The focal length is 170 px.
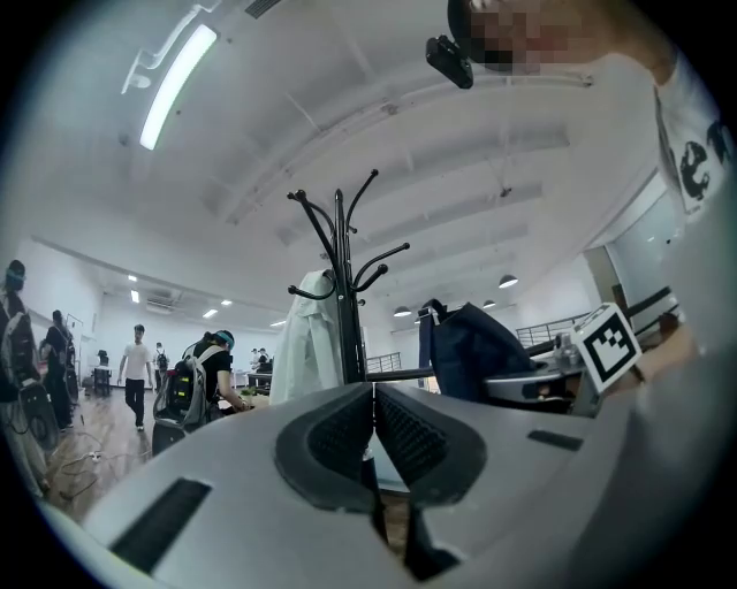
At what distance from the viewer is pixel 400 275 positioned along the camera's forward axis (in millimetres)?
4991

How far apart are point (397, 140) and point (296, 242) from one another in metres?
2.578

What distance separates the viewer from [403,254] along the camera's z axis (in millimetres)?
4246

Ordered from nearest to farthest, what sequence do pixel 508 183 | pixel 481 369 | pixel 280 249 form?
pixel 481 369, pixel 508 183, pixel 280 249

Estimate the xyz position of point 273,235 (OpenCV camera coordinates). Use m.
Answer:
(-1.853, -1.153, 2.995)

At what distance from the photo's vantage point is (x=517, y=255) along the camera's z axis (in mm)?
4203

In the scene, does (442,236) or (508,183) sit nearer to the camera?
(508,183)

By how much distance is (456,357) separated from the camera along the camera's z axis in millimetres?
202

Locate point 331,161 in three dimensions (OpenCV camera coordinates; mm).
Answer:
(-509, -1751, 1919)

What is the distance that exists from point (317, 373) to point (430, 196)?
318.7 cm

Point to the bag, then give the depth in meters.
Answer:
[472,351], 0.208 meters

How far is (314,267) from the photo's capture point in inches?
160.12

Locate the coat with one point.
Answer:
[308, 351]

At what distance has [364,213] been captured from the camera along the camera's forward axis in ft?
9.695

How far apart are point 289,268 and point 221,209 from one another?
1767 millimetres

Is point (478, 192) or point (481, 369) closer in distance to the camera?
point (481, 369)

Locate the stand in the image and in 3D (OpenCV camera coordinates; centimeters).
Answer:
(341, 289), at (-6.9, -1.4, 41.3)

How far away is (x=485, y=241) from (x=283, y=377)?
15.775 ft

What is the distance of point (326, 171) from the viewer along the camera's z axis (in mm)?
2057

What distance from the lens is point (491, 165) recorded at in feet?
6.657
